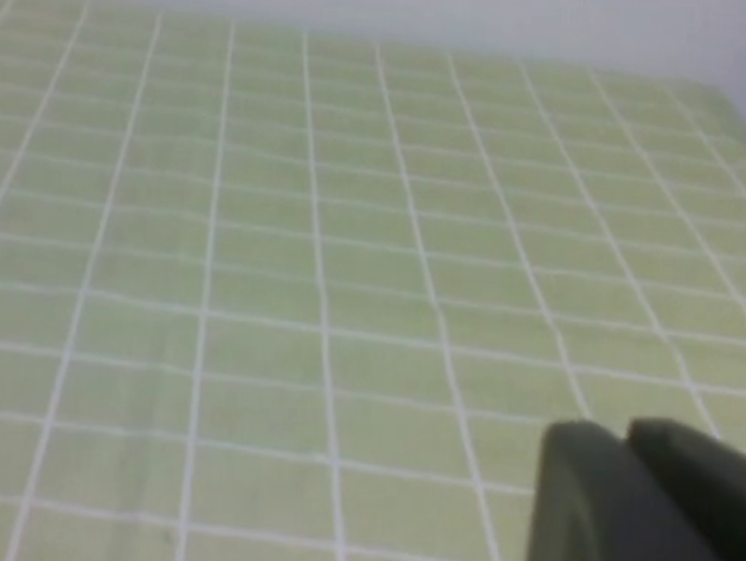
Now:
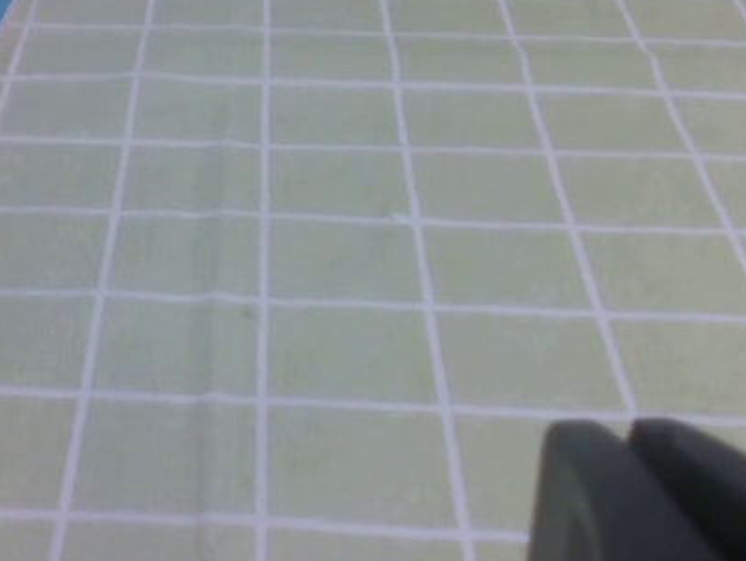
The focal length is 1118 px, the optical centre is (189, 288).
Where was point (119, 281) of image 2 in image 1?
[45, 491]
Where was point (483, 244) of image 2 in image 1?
[395, 491]
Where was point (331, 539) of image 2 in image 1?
out of view
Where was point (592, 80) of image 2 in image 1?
[503, 346]
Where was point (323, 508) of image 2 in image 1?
out of view
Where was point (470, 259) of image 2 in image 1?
[382, 504]
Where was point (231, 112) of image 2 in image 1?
[168, 336]
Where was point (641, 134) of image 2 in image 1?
[544, 402]
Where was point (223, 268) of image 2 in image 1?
[147, 489]
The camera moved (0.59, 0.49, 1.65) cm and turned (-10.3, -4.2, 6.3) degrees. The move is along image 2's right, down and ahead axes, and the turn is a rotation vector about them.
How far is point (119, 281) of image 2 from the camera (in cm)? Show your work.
In image 1: (45, 491)
Lens distortion: small
With the camera's turn undone = (45, 491) rotated by (10.3, 4.2, -6.3) degrees = (141, 297)
Parallax in x = 141 - 119 = 22 px
Pixels from centre = 141 - 189 = -48 px
Depth = (focal length · move right - pixels from centre · move ahead) / parallax = (1118 · 0.59 - (-48) · 1.65) / 22 = (659.62 - (-79.2)) / 22 = 738.82 / 22 = 33.6 cm
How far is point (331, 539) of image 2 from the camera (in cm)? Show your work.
In image 1: out of view, so can't triangulate
Depth ≈ 26.1 cm
